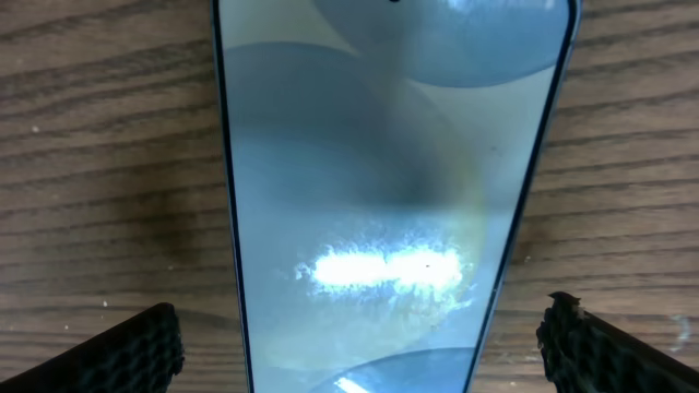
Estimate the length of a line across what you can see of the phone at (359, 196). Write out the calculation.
Physical span ≈ 7.5 cm
Opposite edges: (229, 196), (524, 196)
Span in pixels = 524 - 229 = 295 px
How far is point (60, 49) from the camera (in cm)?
8.4
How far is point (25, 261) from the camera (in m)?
0.11
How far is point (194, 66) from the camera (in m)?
0.09
